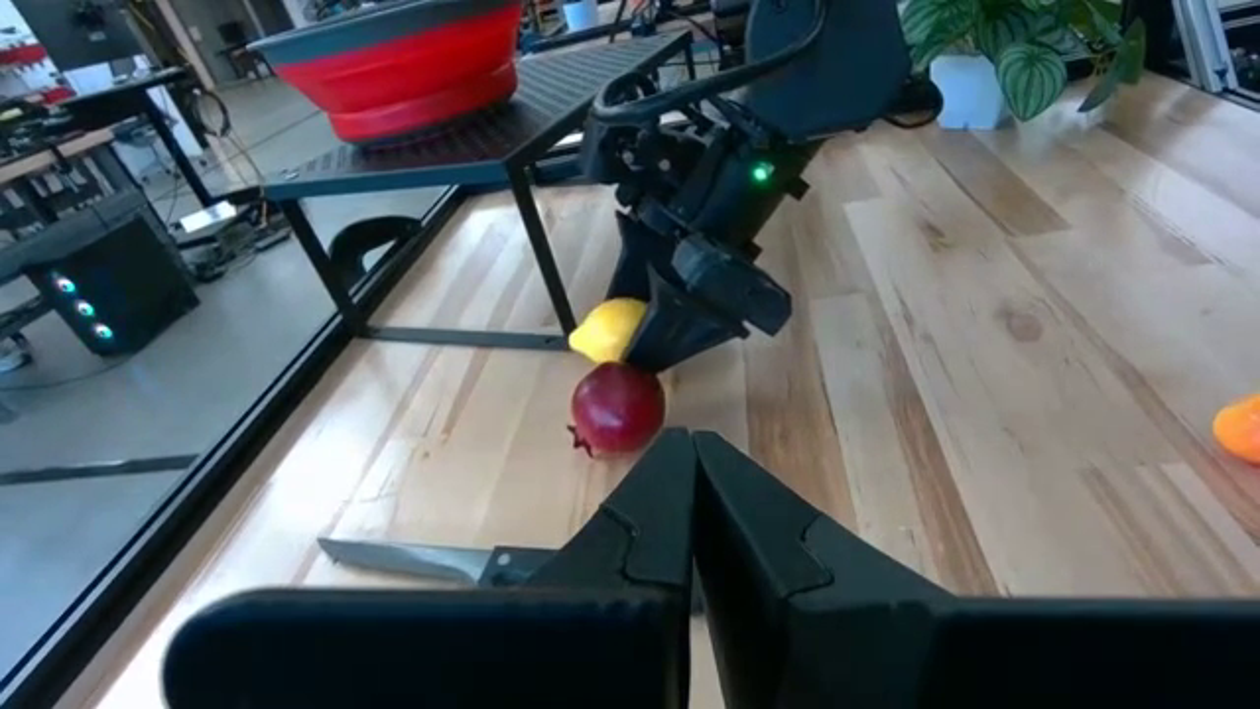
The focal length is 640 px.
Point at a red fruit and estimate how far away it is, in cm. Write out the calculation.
Location: (619, 394)
Endpoints: (571, 408), (664, 408)
Size in the image = 664 - 571 = 93 px
Real size: about 4.7 cm
Distance = focal length * real size / size in the image = 640 * 4.7 / 93 = 32.3 cm
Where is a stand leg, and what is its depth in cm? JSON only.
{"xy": [554, 282], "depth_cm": 41.0}
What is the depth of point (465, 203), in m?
0.767
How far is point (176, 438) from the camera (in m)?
2.170
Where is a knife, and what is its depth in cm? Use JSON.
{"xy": [497, 568], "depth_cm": 28.4}
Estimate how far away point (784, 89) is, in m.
0.254
